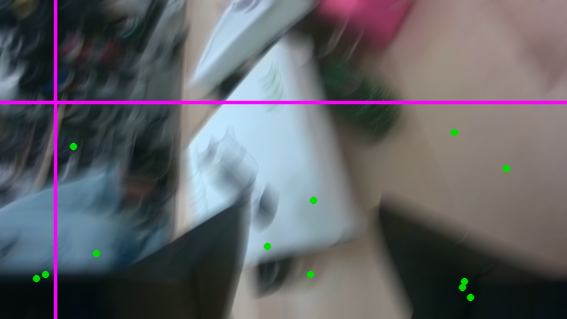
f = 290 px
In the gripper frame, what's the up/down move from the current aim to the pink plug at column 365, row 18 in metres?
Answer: 0.072 m up
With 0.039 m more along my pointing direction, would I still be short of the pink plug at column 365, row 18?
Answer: yes
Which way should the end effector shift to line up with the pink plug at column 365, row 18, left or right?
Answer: right
